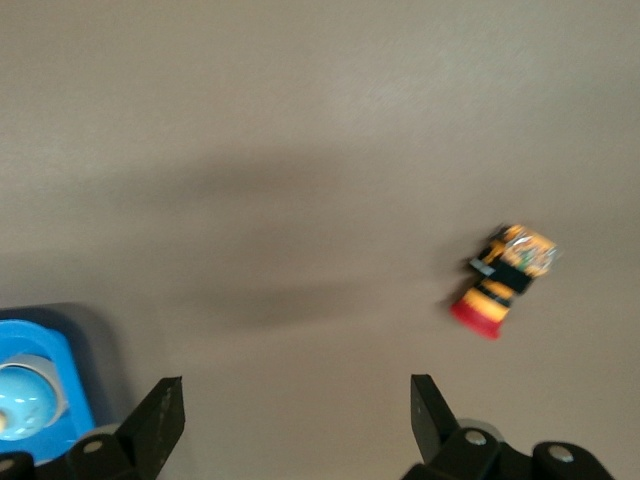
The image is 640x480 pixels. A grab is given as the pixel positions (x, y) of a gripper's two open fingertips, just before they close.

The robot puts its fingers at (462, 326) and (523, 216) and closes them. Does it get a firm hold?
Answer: Yes

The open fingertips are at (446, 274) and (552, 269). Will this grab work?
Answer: Yes

